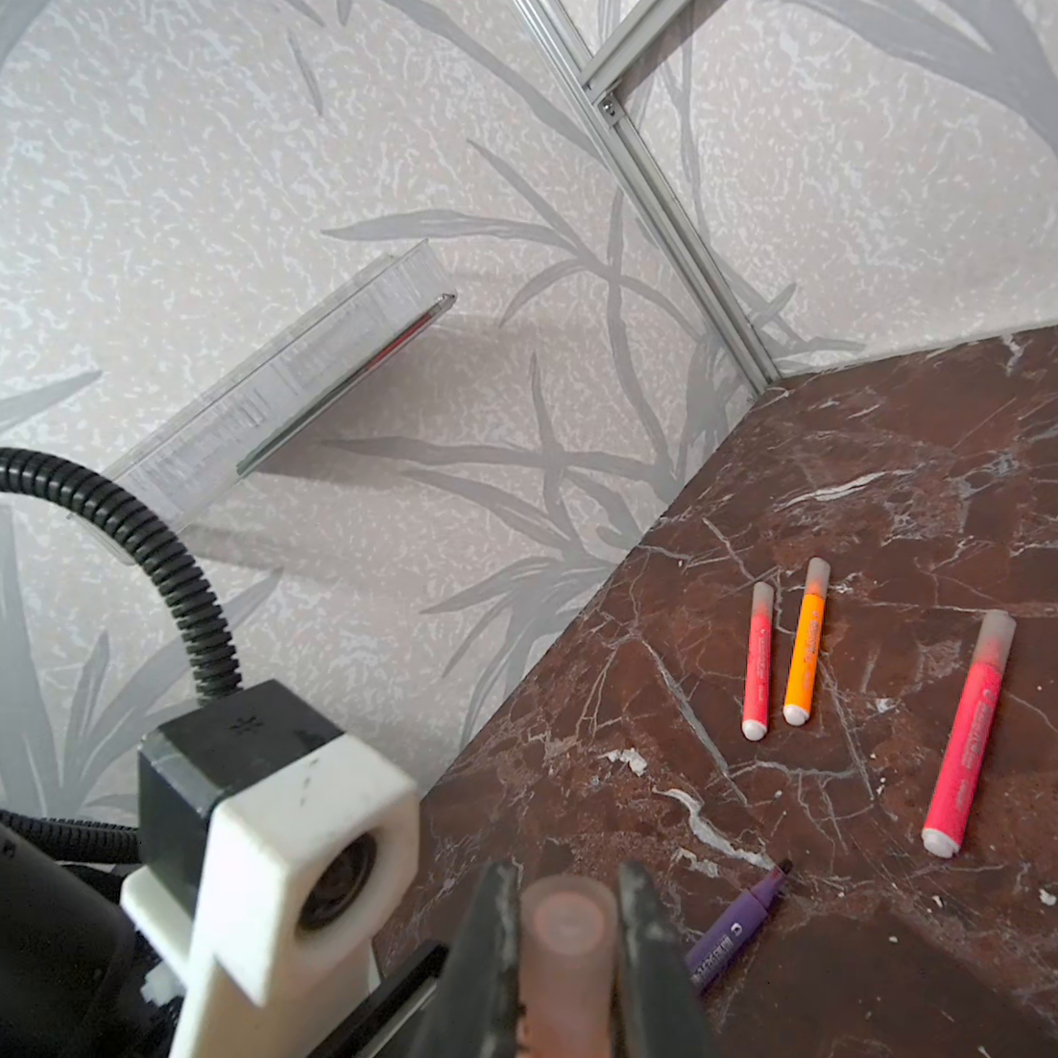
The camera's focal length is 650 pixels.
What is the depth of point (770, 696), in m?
0.443
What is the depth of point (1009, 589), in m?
0.381
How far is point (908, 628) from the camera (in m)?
0.409
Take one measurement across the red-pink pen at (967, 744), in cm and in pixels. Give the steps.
Physical size ≈ 13.2 cm
Endpoints: (936, 854), (1006, 614)
Size in pixels = √((1006 - 936)² + (854 - 614)²) = 250 px
